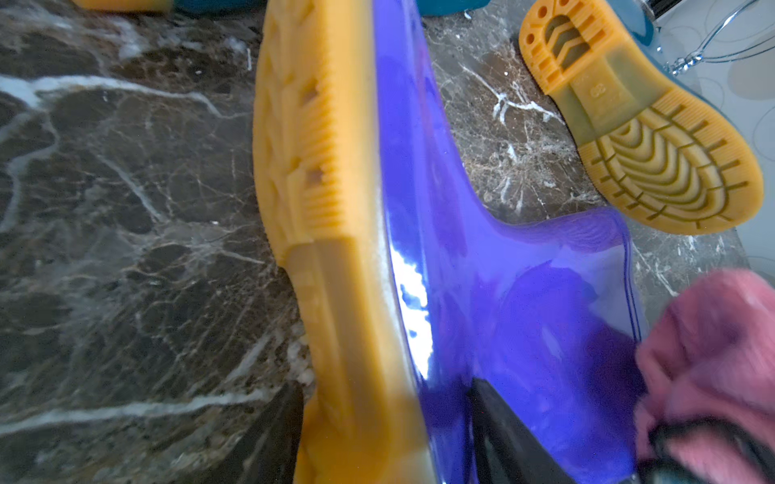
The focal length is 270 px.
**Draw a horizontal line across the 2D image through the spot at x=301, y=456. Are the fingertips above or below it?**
above

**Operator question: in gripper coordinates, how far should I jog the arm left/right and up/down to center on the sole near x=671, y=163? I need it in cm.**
right: 23.5 centimetres and up: 4.2 centimetres

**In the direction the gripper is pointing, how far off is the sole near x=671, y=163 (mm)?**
161 millimetres

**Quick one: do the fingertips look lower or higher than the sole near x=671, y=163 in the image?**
lower

